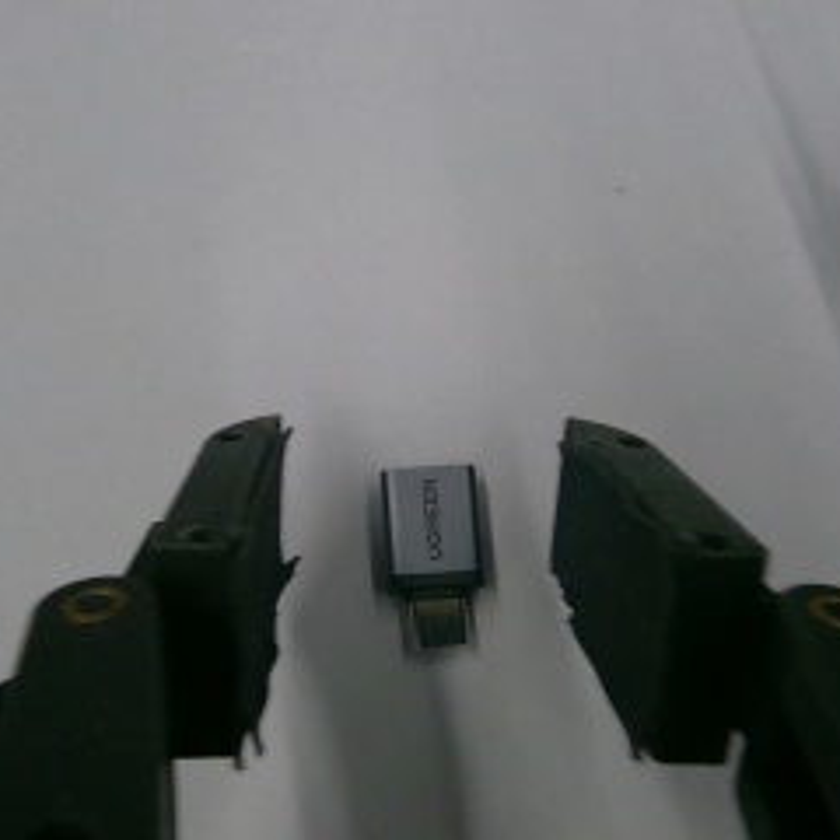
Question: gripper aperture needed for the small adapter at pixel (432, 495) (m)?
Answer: 0.014 metres

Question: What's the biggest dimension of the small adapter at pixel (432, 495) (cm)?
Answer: 2.6 centimetres

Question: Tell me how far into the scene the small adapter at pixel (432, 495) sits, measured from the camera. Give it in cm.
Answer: 11.3 centimetres

